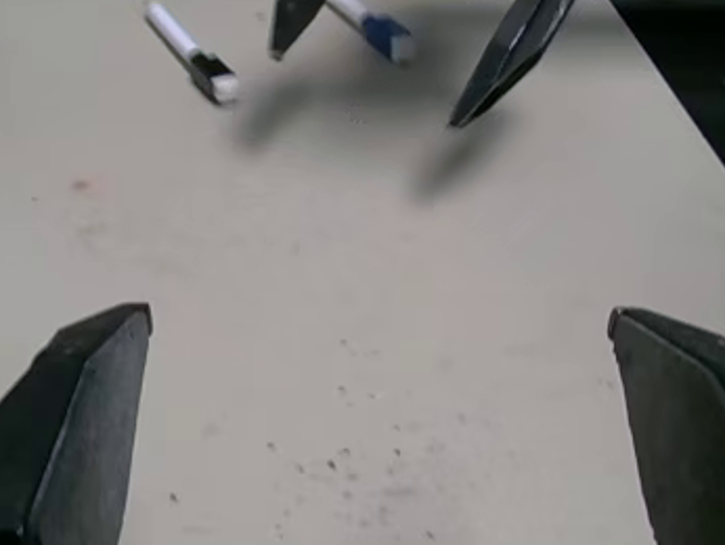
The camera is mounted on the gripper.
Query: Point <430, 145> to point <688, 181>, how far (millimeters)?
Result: Straight line: 97 millimeters.
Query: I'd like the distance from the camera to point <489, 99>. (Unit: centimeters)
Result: That's 28.4 centimeters.
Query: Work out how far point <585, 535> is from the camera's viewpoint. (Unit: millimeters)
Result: It's 199 millimeters away.
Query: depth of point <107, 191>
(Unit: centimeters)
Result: About 29.7 centimeters.
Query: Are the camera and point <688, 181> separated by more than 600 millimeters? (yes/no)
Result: No.
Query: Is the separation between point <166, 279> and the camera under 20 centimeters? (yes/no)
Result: No.
